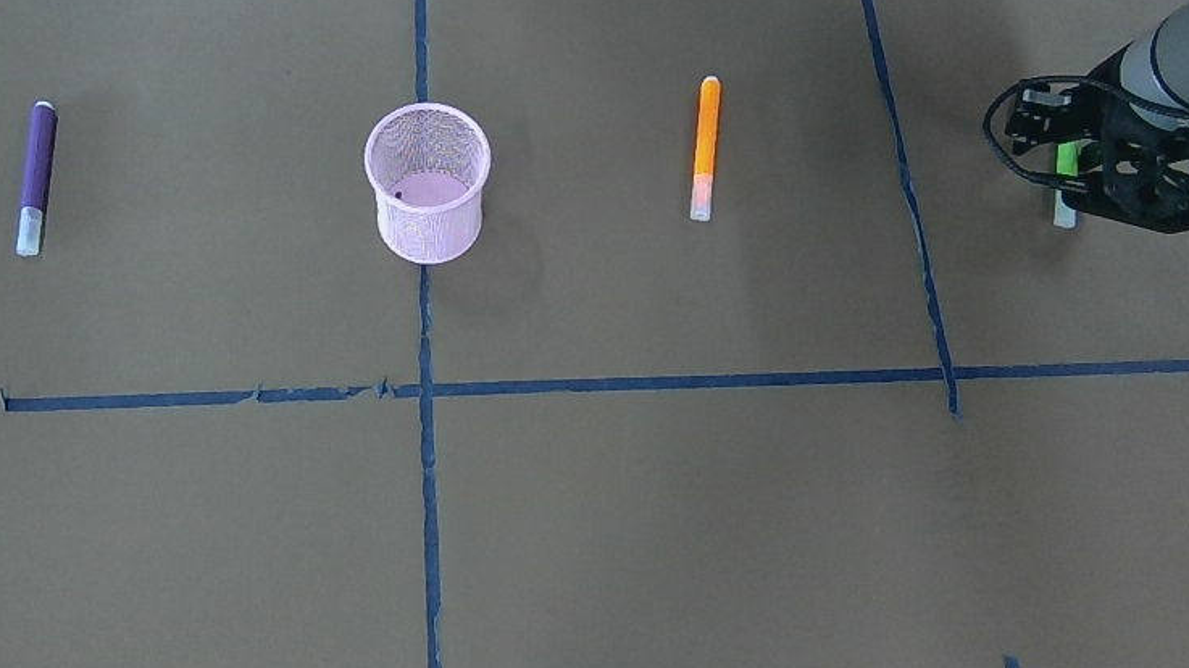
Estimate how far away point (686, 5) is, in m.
0.99
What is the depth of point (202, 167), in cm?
90.3
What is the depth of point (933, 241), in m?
0.91
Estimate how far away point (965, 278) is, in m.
0.89
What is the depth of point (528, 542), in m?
0.79
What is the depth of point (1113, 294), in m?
0.89
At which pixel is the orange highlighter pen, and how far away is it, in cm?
(707, 149), 92.1 cm
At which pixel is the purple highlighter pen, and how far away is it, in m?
(42, 131), 0.901 m
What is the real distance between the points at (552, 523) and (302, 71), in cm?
42.9
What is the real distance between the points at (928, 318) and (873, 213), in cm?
9.6
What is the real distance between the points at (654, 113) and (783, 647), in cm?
43.3
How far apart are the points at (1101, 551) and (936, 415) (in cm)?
14.5
